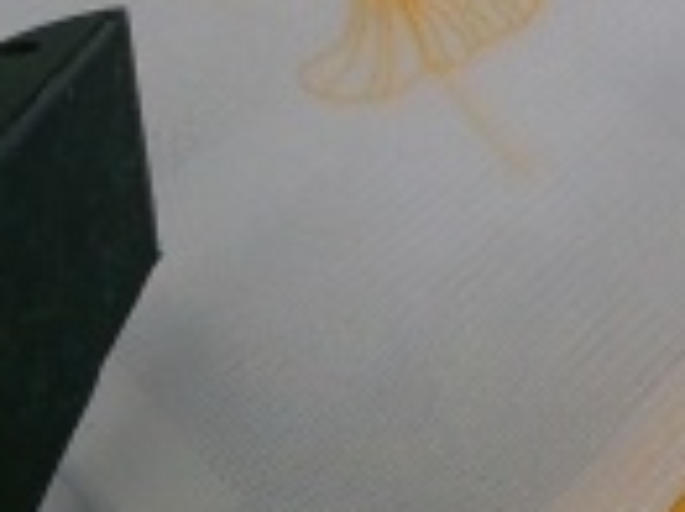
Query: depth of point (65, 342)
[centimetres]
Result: 8.8 cm.
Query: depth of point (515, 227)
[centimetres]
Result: 13.1 cm.
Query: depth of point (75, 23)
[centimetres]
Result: 9.5 cm.
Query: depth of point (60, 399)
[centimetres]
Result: 8.7 cm.
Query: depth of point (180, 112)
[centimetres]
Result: 13.6 cm.
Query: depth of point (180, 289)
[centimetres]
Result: 12.8 cm.
